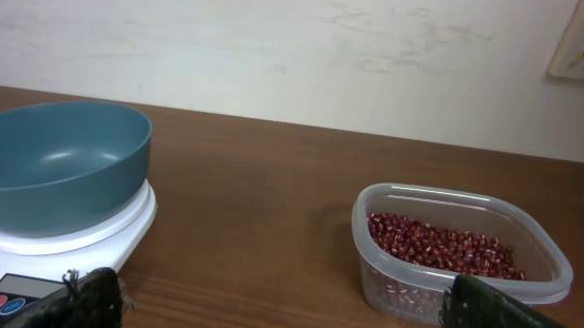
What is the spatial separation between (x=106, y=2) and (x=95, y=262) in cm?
47.9

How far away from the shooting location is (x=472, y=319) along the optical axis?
0.276 feet

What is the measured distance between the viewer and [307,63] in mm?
576

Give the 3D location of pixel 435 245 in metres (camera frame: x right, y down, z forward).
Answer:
(0.127, 0.072, 0.305)

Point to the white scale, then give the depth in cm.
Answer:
[78, 236], 28.5 cm

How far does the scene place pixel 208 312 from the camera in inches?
10.97

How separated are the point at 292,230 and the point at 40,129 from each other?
286mm

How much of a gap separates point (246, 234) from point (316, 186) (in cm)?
13.1

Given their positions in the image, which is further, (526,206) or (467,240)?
(526,206)

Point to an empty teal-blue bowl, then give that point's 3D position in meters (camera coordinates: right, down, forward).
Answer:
(50,164), at (-0.259, 0.000, 0.360)

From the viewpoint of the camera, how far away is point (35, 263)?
0.904ft

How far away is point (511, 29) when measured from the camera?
0.513m

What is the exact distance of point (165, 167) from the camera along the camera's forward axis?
0.463m

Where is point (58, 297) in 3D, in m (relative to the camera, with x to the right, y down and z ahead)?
(-0.050, 0.029, 0.072)

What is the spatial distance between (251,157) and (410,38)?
31.0 centimetres

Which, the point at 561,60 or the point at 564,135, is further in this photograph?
the point at 564,135

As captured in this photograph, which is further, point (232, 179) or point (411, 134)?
point (411, 134)

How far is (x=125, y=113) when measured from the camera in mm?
359

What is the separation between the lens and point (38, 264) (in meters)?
0.275

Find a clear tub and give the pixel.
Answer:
(404, 294)
